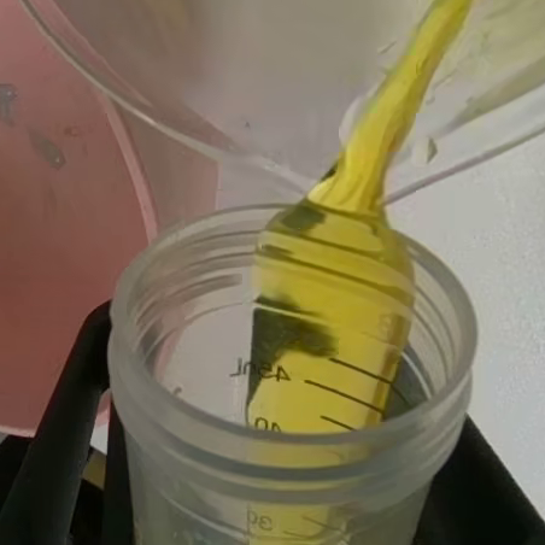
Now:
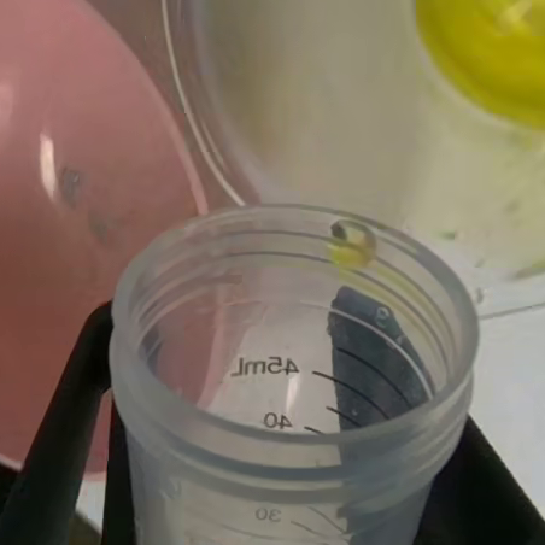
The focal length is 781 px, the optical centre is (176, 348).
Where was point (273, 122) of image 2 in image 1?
out of view
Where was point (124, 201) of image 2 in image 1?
[63, 110]
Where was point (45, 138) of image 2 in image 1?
out of view
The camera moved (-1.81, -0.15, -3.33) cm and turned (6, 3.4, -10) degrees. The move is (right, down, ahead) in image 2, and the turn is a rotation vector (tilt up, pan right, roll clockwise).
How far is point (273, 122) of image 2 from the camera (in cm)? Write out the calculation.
Same point in image 1: out of view, so can't triangulate
Estimated depth ≈ 23.2 cm
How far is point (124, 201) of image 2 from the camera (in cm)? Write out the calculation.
Same point in image 1: (63, 110)
Lens distortion: small
Without the rotation = (63, 110) rotated by (-6, -3.4, 10) degrees = (55, 175)
Shift in x = 55 - 124 = -69 px
Pixels from centre = 55 - 176 = -121 px
Depth = (focal length * move right - pixels from centre * move ahead) / shift = (781 * (-1.81) - (-121) * (-3.33)) / (-69) = (-1413.61 - 402.93) / (-69) = -1816.54 / (-69) = 26.3 cm
